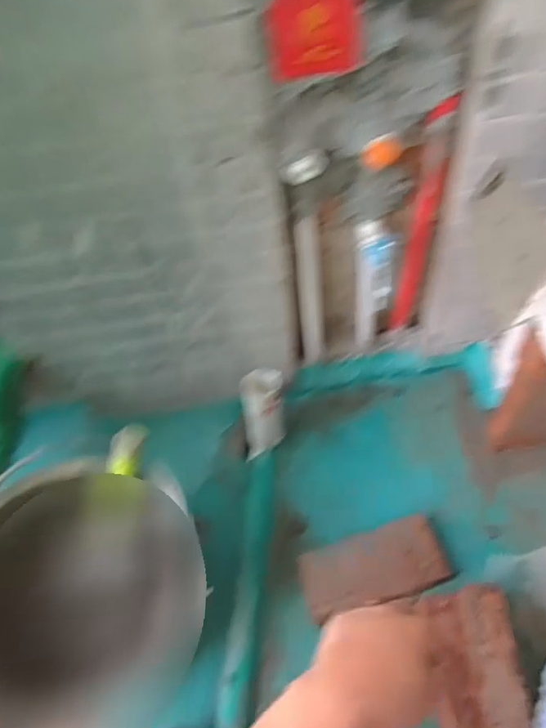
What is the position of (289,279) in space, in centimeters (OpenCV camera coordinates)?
(2.6, -12.6, 77.2)

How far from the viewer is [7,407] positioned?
811mm

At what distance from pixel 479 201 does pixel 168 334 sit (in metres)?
0.551

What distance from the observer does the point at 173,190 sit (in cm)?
61.1

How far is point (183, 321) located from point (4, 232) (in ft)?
0.870

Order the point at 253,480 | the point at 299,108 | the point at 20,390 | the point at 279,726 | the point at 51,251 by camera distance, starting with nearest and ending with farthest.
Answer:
the point at 279,726 → the point at 299,108 → the point at 51,251 → the point at 20,390 → the point at 253,480

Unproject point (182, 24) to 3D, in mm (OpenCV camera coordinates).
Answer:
(-83, -311, 469)

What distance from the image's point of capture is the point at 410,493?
94.1cm

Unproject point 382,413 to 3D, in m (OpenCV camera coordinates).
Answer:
(0.212, 0.093, 1.002)

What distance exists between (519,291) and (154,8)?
1.310 feet

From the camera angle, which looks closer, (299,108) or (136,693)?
(299,108)

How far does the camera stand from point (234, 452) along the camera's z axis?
0.980m

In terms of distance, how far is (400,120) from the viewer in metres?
0.596

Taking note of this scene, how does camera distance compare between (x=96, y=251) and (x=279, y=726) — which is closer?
(x=279, y=726)

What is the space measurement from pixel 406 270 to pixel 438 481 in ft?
1.284

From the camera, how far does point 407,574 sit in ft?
2.631

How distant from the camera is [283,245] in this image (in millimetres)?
706

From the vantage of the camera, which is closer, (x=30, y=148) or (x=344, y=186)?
(x=30, y=148)

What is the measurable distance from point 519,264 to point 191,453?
3.130ft

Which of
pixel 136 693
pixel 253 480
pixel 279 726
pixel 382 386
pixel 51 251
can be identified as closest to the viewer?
pixel 279 726

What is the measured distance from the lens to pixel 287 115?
556mm

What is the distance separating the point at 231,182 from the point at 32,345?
1.331 feet

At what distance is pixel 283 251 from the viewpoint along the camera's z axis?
71.4cm
